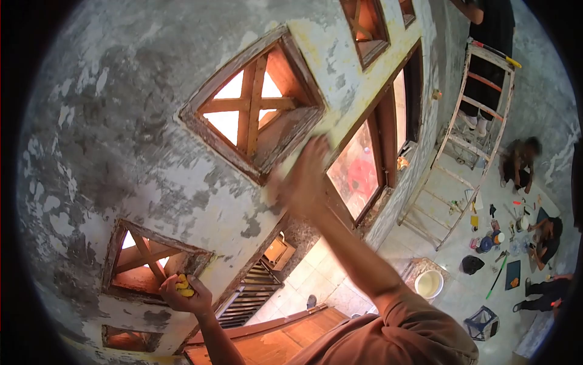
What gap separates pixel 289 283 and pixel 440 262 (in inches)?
84.85

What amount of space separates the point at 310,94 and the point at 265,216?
258mm

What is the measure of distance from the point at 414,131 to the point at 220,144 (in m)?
1.35

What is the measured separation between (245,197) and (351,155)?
7.937 feet

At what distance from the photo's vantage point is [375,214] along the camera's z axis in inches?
45.24

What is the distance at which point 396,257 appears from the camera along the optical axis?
1850 millimetres

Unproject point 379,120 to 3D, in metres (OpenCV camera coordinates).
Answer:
(0.323, -0.267, 0.705)

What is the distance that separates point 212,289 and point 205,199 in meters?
0.25

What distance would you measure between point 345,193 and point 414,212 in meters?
1.90

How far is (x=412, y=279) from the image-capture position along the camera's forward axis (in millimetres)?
1154

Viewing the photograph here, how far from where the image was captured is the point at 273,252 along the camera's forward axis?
251.4cm

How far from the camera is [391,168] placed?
3.263 ft

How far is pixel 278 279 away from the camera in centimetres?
257.5

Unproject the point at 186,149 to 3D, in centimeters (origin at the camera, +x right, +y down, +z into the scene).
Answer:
(-15.1, -4.5, 20.7)

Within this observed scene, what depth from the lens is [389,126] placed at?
688mm

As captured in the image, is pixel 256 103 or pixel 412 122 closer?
pixel 256 103

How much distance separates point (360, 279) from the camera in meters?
0.33

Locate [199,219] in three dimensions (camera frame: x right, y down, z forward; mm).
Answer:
(-165, 58, 263)

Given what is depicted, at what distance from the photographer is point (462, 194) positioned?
6.281ft
